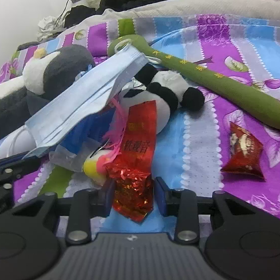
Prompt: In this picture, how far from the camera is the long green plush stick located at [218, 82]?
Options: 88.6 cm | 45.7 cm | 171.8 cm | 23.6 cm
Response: 23.6 cm

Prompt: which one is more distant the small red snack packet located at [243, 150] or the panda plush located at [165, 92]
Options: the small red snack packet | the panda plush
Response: the panda plush

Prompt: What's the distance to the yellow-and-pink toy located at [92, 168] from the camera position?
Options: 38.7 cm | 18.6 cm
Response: 18.6 cm

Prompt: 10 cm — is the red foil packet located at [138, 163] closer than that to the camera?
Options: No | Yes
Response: No

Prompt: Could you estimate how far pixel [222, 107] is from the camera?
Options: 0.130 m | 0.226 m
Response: 0.226 m

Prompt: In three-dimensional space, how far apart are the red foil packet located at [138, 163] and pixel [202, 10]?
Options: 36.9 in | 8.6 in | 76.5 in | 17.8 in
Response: 17.8 in

